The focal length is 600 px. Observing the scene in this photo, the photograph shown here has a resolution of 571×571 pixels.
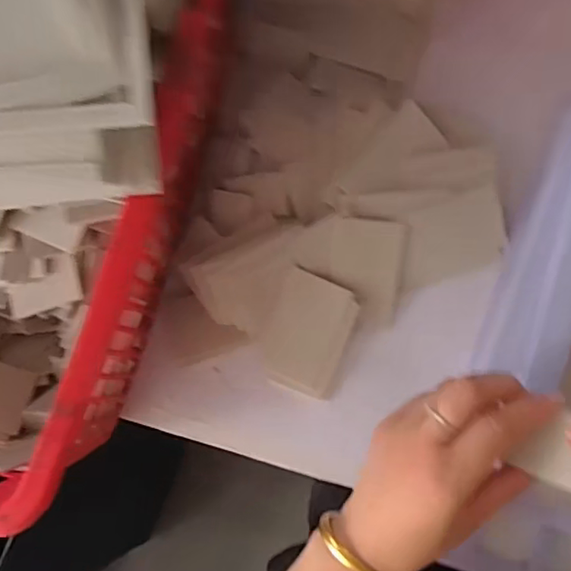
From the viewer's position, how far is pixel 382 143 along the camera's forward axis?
1.575ft

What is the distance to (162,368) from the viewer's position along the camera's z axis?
0.523m

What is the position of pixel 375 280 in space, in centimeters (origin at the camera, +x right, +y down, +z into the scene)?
(7.3, -0.2, 48.5)

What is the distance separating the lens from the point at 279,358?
49.6cm

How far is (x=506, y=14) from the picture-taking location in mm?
532

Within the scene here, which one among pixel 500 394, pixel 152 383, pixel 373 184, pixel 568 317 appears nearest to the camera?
pixel 500 394

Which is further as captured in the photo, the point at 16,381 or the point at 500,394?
the point at 16,381

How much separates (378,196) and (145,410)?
10.50 inches

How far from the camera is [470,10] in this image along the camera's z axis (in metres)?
0.540

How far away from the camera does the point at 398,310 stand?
0.497m

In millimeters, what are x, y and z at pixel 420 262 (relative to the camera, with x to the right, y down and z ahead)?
(110, -17, 488)

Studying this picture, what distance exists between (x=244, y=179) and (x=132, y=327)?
0.513 feet

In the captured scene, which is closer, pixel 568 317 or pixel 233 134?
pixel 568 317

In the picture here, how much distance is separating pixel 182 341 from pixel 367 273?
0.168 metres

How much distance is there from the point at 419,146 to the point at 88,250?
25.8cm

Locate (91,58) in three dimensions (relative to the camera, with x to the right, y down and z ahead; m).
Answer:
(-0.098, -0.113, 0.330)

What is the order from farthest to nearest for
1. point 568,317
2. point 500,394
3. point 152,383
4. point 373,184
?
point 152,383, point 373,184, point 568,317, point 500,394

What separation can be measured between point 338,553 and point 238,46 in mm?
426

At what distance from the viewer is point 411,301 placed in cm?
49.8

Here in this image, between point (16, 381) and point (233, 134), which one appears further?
point (233, 134)

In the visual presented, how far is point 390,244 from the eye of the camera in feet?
1.570

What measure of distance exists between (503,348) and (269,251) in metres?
0.197

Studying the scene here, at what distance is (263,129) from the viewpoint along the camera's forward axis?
1.741ft
